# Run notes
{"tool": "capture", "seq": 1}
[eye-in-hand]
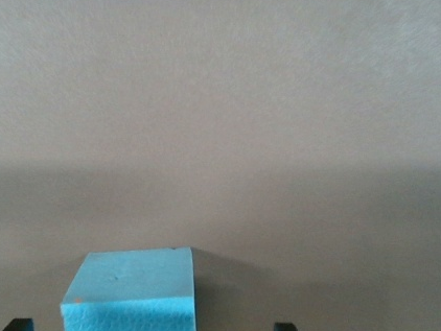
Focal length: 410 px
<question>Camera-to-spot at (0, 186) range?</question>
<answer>21.1 cm.</answer>
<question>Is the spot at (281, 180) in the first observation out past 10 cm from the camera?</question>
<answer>Yes.</answer>
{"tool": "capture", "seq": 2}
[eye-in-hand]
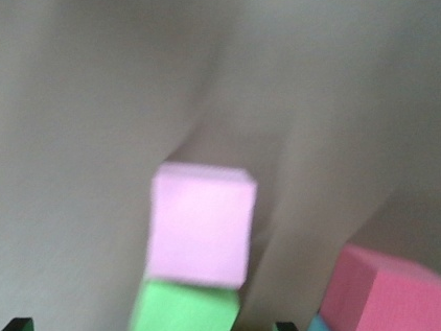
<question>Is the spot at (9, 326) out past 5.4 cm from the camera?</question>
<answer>Yes.</answer>
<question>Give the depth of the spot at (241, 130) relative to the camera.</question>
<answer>29.1 cm.</answer>
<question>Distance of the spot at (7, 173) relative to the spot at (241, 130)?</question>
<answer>17.2 cm.</answer>
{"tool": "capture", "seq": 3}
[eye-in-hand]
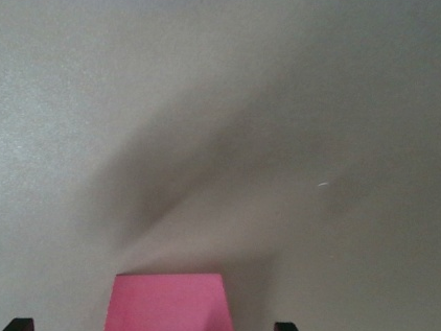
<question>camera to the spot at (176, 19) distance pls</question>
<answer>18.7 cm.</answer>
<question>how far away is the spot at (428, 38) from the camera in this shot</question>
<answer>20.3 cm.</answer>
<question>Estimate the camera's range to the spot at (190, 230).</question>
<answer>21.7 cm.</answer>
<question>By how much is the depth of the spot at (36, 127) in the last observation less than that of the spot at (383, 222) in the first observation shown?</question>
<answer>4.2 cm.</answer>
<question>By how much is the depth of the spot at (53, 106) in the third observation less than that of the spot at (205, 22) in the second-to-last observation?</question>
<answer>9.0 cm.</answer>
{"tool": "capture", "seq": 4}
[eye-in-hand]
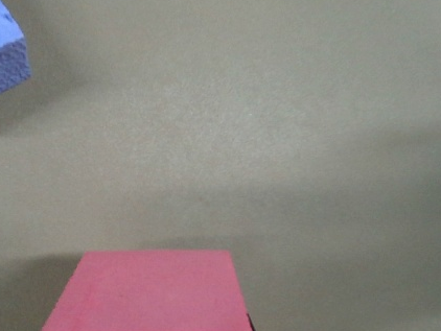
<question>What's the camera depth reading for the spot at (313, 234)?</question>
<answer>27.6 cm.</answer>
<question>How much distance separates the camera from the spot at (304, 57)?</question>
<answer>27.8 cm.</answer>
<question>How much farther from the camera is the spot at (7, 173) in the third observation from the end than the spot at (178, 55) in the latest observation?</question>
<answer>3.8 cm.</answer>
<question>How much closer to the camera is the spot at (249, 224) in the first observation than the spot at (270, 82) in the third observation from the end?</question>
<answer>6.1 cm.</answer>
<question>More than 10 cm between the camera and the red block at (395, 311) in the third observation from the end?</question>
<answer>Yes.</answer>
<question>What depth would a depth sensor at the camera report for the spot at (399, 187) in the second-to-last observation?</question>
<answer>22.4 cm.</answer>
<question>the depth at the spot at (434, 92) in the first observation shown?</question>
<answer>22.6 cm.</answer>
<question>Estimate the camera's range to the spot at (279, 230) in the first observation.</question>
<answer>22.9 cm.</answer>
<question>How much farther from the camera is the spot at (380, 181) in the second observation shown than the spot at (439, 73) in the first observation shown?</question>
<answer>7.7 cm.</answer>
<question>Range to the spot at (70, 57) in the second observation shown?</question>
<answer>27.5 cm.</answer>
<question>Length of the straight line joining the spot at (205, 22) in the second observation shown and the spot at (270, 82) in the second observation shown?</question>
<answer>6.0 cm.</answer>
